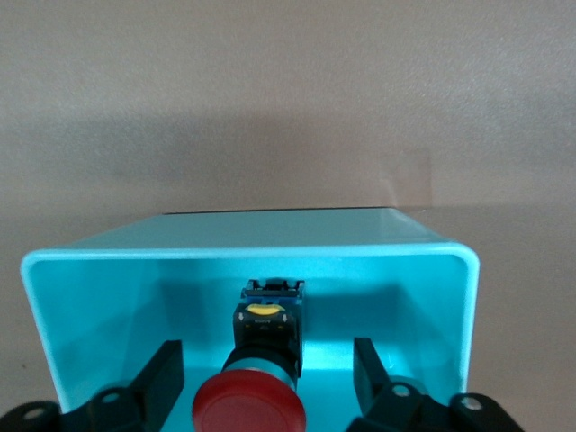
<question>Along the hand's own axes, what displacement gets it to the blue bin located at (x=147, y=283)? Measure in centimeters. Reply in plain English.</question>
<answer>It needs 6.3 centimetres to the left, 2.9 centimetres up and 1.6 centimetres forward.</answer>
<question>How should the jaws travel relative to themselves to get to the yellow button? Measure in centimeters. Reply in plain English.</question>
<answer>I'd say 0.2 centimetres to the left, 2.8 centimetres up and 2.0 centimetres back.</answer>
<question>Looking at the image, how far left or right of the fingertips is the red cap? Measure in centimeters. Reply in plain English.</question>
<answer>Roughly 0.5 centimetres to the left for the red cap.</answer>
